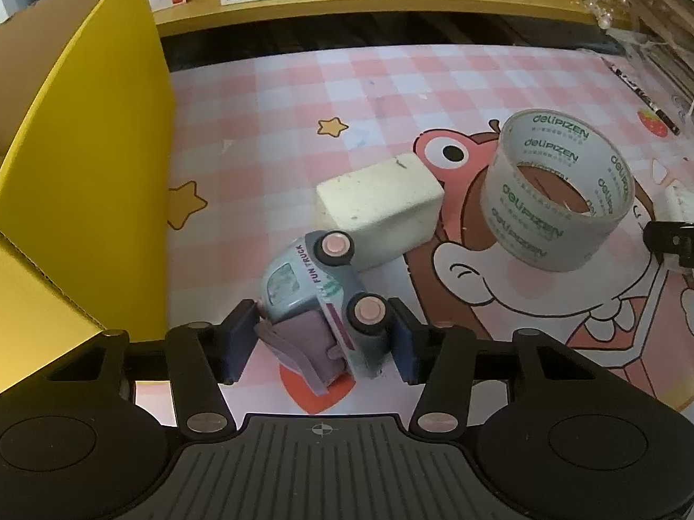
The range from the camera to the yellow cardboard box is 4in.
The range from the camera to the toy car is 5in.
The yellow cardboard box at 46,123 and the toy car at 324,327 are 4in apart.
